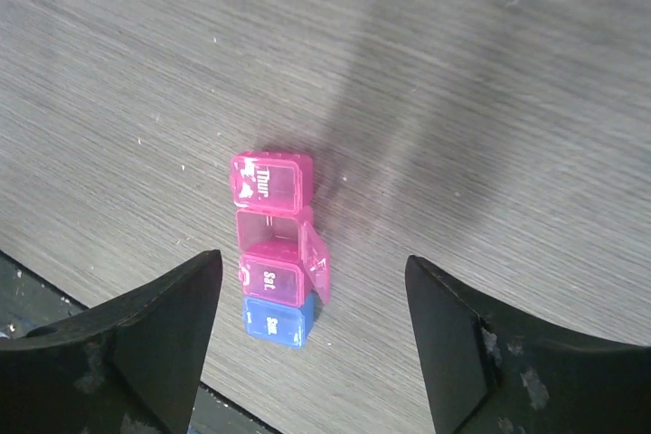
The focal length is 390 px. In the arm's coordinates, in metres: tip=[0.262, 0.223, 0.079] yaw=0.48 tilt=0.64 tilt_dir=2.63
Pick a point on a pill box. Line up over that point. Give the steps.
Pill box: at (271, 175)
Where the gripper would land: (359, 208)
Gap right in the picture ≈ -0.041 m
Gap up in the picture ≈ 0.019 m
Picture right, in the arm's axes = (cos(yaw), sin(yaw)) = (cos(0.48), sin(0.48)) = (0.887, 0.462)
Picture up, in the arm's axes = (-sin(yaw), cos(yaw)) = (-0.462, 0.887)
Move = gap right · picture right + gap up · picture up = -0.041 · (0.887, 0.462) + 0.019 · (-0.462, 0.887) = (-0.045, -0.002) m
Goal = tip + move = (0.262, 0.223) + (-0.045, -0.002) = (0.217, 0.221) m
Length of the move = √((-0.045)² + (-0.002)²) = 0.045 m
Lined up already (within 0.02 m)? 0.045 ≥ 0.02, so no
